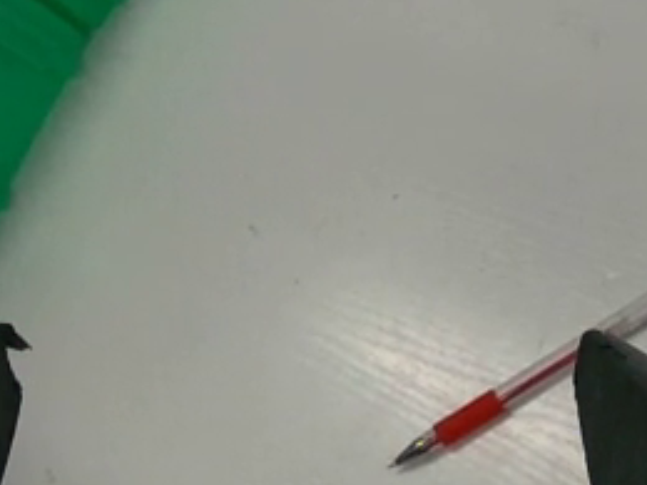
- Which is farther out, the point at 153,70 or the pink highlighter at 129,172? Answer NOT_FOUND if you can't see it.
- NOT_FOUND
